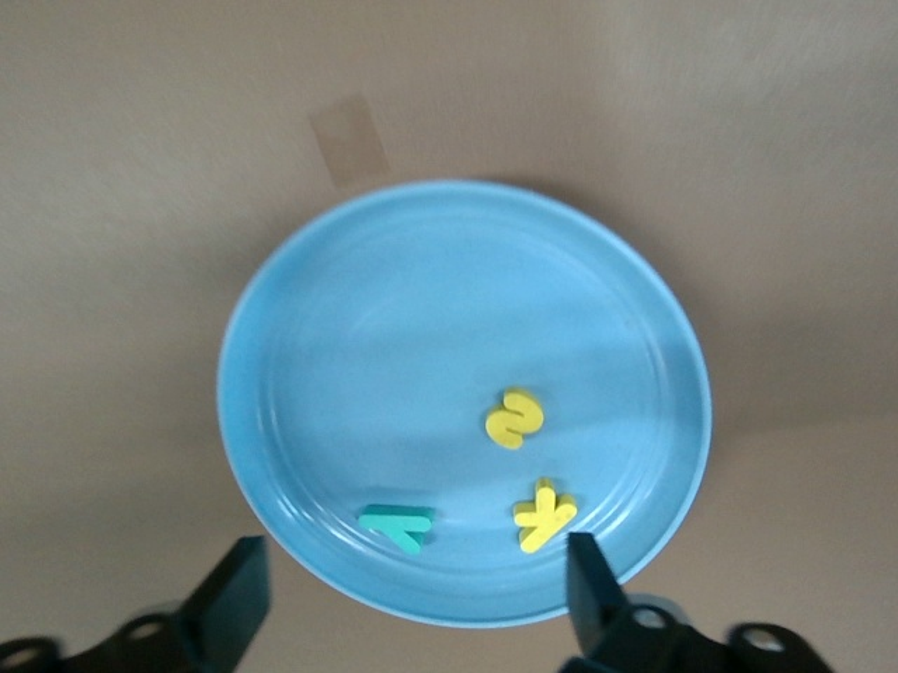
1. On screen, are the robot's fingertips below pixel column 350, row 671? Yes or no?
No.
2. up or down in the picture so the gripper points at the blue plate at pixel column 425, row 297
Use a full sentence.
The gripper, to aim squarely at the blue plate, must move in the image up.
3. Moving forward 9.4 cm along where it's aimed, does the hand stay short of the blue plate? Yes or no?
no
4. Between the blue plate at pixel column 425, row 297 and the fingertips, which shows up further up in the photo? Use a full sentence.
In the photo, the blue plate at pixel column 425, row 297 appears further up.
